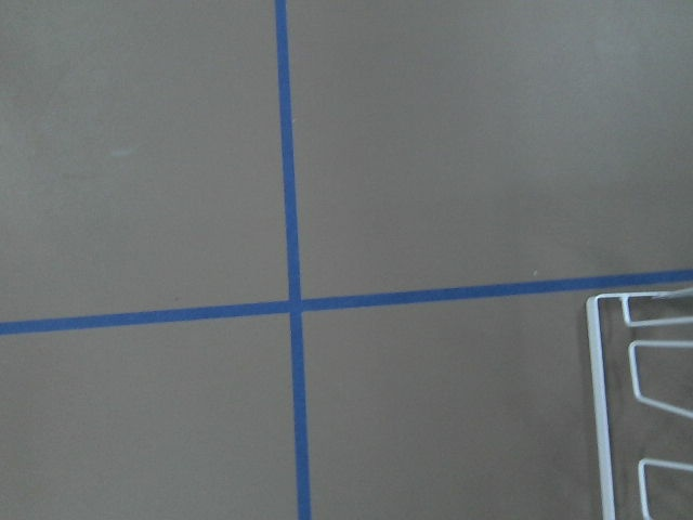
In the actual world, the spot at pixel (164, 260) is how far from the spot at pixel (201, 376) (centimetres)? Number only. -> 10.2
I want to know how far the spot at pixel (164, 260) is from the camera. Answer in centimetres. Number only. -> 42.2
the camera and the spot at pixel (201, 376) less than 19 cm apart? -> No
